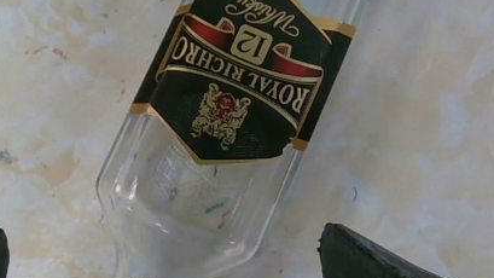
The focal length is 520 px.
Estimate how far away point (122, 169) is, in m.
0.18
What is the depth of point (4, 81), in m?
0.25
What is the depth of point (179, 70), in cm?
18.4
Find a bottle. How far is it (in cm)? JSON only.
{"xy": [218, 126], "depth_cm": 18.2}
